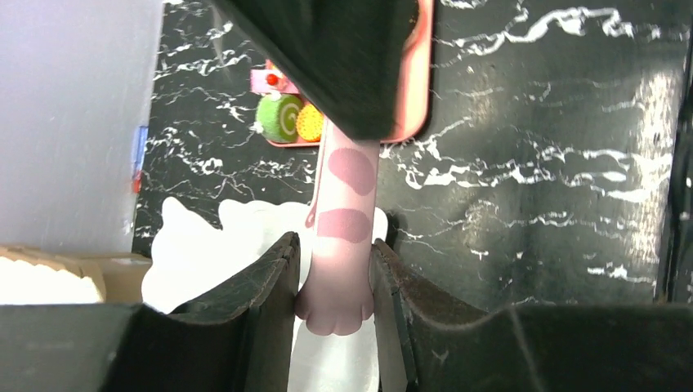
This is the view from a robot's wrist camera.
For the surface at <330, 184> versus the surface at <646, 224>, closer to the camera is the surface at <330, 184>.
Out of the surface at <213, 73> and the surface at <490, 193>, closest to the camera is the surface at <490, 193>.
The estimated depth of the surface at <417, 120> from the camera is thirty-seven centimetres.
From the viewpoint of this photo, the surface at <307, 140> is forty-three centimetres away.
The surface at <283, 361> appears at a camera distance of ten centimetres.
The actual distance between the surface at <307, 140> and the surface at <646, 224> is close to thirty-three centimetres.
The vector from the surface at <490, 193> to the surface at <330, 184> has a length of twenty-six centimetres.
